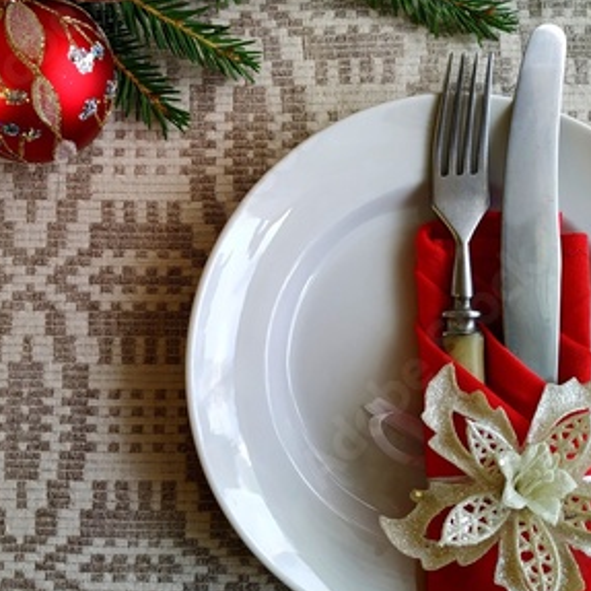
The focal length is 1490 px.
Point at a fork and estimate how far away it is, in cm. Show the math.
Pixel: (464, 198)
Opposite edges: (464, 58), (476, 375)
Apparent size = sqrt((476 - 464)**2 + (375 - 58)**2) = 317 px
True size ~ 11.9 cm
Distance from the camera = focal length * true size / apparent size = 1490 * 11.9 / 317 = 55.9 cm
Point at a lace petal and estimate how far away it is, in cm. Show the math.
Pixel: (474, 519)
Opposite edges: (441, 540), (501, 503)
Apparent size = sqrt((501 - 441)**2 + (540 - 503)**2) = 70 px
True size ~ 2.5 cm
Distance from the camera = focal length * true size / apparent size = 1490 * 2.5 / 70 = 53.2 cm
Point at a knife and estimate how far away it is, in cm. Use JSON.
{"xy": [530, 254], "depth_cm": 54.8}
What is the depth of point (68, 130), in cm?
52.0
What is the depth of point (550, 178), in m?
0.549
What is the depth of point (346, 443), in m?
0.574
